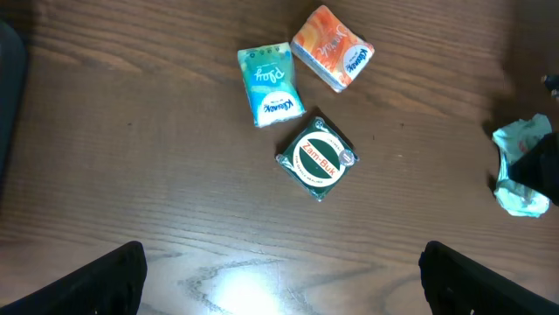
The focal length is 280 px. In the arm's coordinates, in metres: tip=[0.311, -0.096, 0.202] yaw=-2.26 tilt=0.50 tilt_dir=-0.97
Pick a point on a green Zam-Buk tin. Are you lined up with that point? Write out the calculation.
Green Zam-Buk tin: pixel (317, 158)
Spot straight below the gripper: (251, 193)
Error right in the image ~ 0.065 m
Error up in the image ~ 0.038 m
Image right, in the arm's axes = (cos(yaw), sin(yaw)) = (cos(-2.26), sin(-2.26)) = (-0.636, -0.772)
Image up, in the arm's axes = (-sin(yaw), cos(yaw)) = (0.772, -0.636)
Move = error right * image right + error up * image up = 0.065 * (-0.636, -0.772) + 0.038 * (0.772, -0.636) = (-0.012, -0.074) m
Goal = tip + move = (0.311, -0.096) + (-0.012, -0.074) = (0.299, -0.170) m
Length of the move = sqrt((-0.012)**2 + (-0.074)**2) = 0.075 m
Lined up (within 0.02 m)? 0.075 >= 0.02, so no
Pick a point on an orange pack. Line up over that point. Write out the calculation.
Orange pack: pixel (336, 53)
Spot straight below the gripper: (251, 193)
Error right in the image ~ 0.081 m
Error up in the image ~ 0.143 m
Image right, in the arm's axes = (cos(yaw), sin(yaw)) = (cos(-2.26), sin(-2.26)) = (-0.636, -0.772)
Image up, in the arm's axes = (-sin(yaw), cos(yaw)) = (0.772, -0.636)
Move = error right * image right + error up * image up = 0.081 * (-0.636, -0.772) + 0.143 * (0.772, -0.636) = (0.059, -0.153) m
Goal = tip + move = (0.311, -0.096) + (0.059, -0.153) = (0.370, -0.249) m
Length of the move = sqrt(0.059**2 + (-0.153)**2) = 0.164 m
Lined up to begin with (within 0.02 m)? 0.164 >= 0.02, so no
